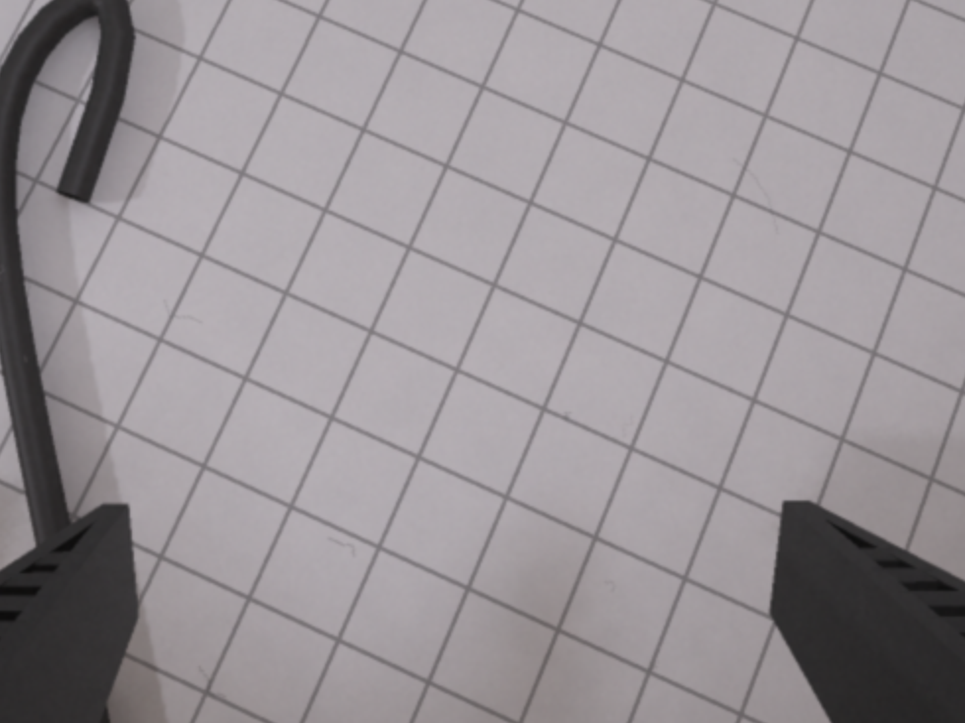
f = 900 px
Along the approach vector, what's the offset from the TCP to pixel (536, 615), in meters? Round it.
0.04 m
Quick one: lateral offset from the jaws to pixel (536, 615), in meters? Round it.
right: 0.02 m
